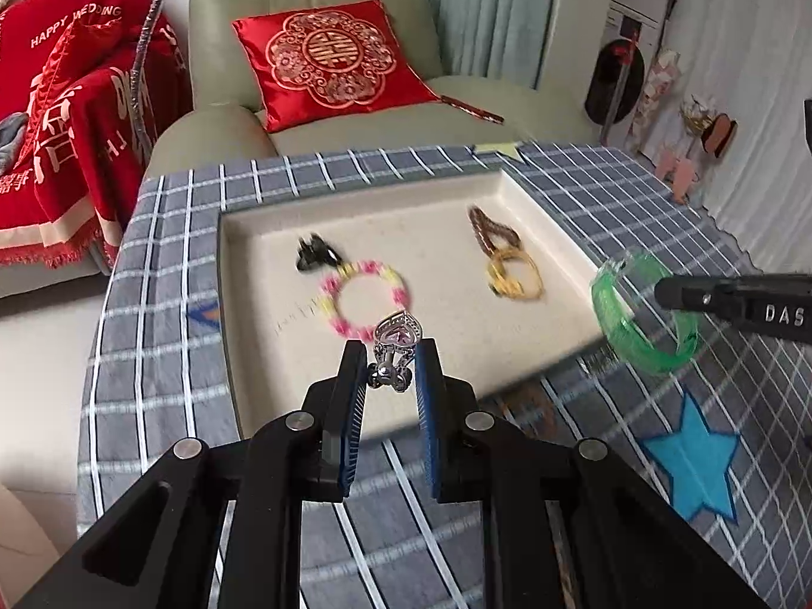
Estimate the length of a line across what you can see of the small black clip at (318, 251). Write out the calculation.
Real size ≈ 3.0 cm
Edges: (298, 254), (336, 250)
Size in the image = √((336 - 298)² + (254 - 250)²) = 38 px
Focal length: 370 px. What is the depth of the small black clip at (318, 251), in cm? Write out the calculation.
Distance = focal length × real size / size in the image = 370 × 3.0 / 38 = 29.2 cm
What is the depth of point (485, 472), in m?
0.063
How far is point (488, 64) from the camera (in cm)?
104.3
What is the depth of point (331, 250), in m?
0.288
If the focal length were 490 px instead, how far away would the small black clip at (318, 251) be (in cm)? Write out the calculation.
Distance = focal length × real size / size in the image = 490 × 3.0 / 38 = 38.7 cm
